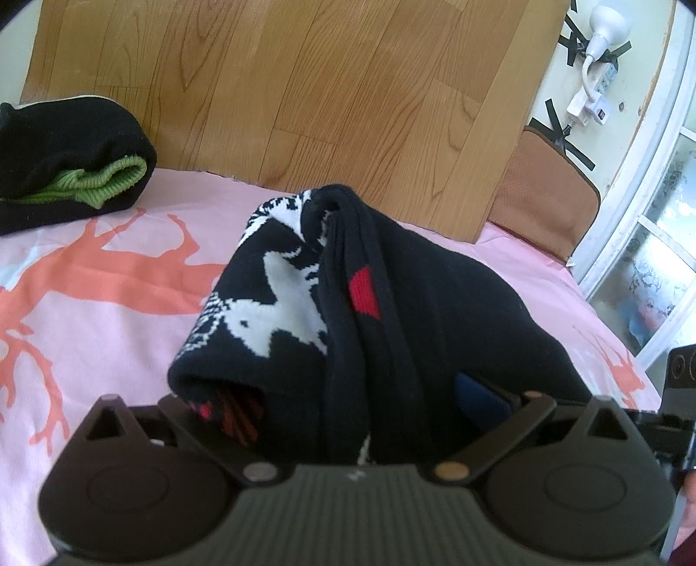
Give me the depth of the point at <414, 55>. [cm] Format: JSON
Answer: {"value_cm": 33.6}
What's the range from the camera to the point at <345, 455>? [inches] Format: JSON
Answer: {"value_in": 3.5}
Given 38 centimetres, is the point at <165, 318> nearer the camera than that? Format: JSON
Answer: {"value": true}
